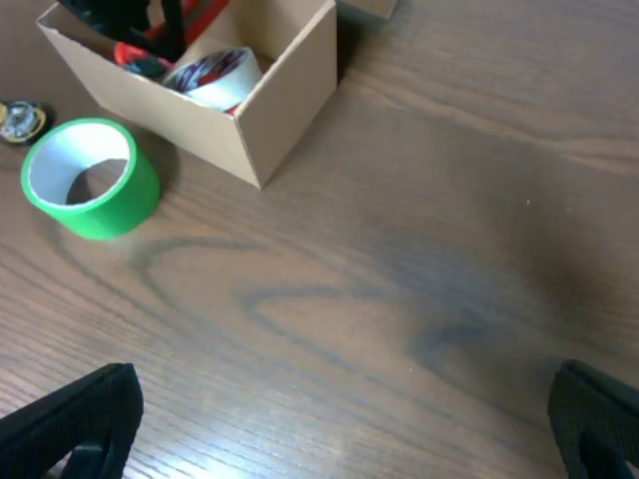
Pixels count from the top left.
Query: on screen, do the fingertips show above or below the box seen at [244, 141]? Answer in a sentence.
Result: In the picture, the fingertips are below the box seen at [244, 141].
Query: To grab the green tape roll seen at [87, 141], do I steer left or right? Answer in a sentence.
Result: Measured against the claw, the green tape roll seen at [87, 141] lies left.
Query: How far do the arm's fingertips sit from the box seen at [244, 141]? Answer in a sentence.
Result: Measured from the fingertips, the box seen at [244, 141] is 9.9 inches away.
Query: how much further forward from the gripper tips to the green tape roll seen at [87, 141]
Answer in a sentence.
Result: Projected onto the approach axis, the distance from the fingertips to the green tape roll seen at [87, 141] comes to 11.5 inches.
